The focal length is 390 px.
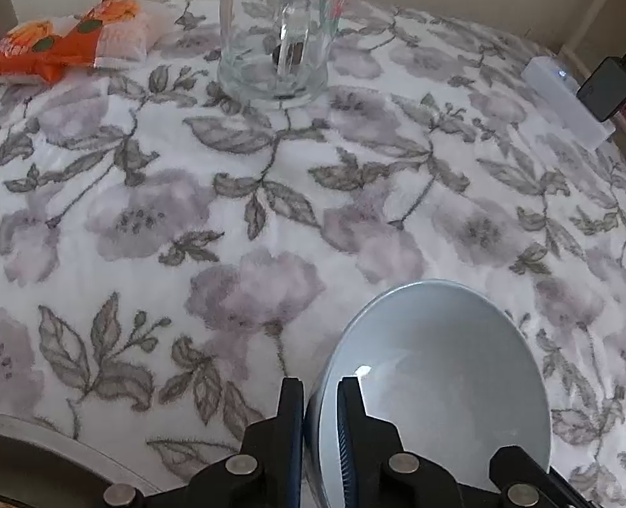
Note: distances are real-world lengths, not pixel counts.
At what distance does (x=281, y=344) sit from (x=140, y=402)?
77 millimetres

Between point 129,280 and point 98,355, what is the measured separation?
0.044m

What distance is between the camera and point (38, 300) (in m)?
0.180

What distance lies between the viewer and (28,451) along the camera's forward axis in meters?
0.099

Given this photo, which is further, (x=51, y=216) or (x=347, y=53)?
(x=347, y=53)

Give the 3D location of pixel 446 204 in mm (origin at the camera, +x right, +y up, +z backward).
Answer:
(87, 34, -245)

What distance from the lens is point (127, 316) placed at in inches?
7.32

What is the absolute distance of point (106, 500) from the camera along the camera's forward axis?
5.8cm

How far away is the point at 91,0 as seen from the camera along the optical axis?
32.1 centimetres

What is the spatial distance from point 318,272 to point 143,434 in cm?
12.5

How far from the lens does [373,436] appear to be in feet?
0.289

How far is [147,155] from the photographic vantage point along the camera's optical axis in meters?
0.233

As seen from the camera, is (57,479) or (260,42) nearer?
(57,479)

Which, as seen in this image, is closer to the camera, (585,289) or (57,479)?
(57,479)

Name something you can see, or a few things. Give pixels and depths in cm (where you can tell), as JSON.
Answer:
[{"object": "charger", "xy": [609, 90], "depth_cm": 27.7}, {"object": "glass mug", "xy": [282, 37]}, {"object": "pale blue bowl", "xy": [444, 393], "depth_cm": 16.2}]

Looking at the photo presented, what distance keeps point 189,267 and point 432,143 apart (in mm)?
192

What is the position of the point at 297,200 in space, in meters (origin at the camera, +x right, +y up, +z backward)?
(-0.009, 0.032, -0.232)

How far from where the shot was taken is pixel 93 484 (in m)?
0.100
